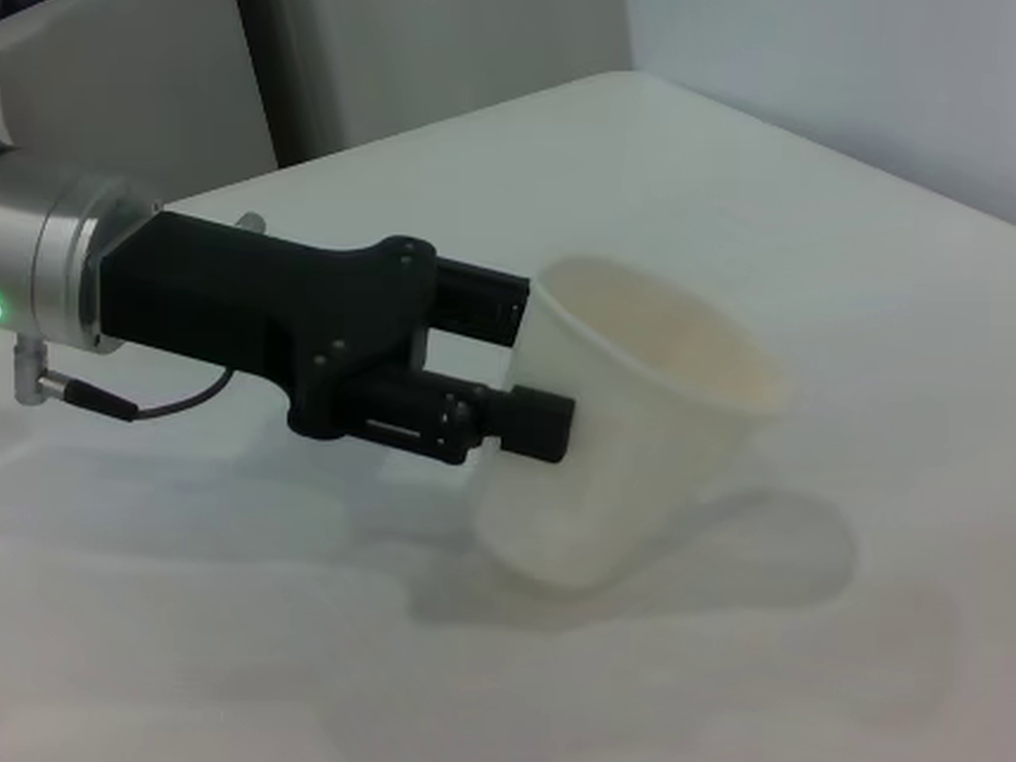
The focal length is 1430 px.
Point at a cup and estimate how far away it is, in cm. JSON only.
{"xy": [613, 445], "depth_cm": 41.1}
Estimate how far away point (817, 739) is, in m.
0.391
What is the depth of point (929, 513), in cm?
46.9
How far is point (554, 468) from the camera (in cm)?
42.1
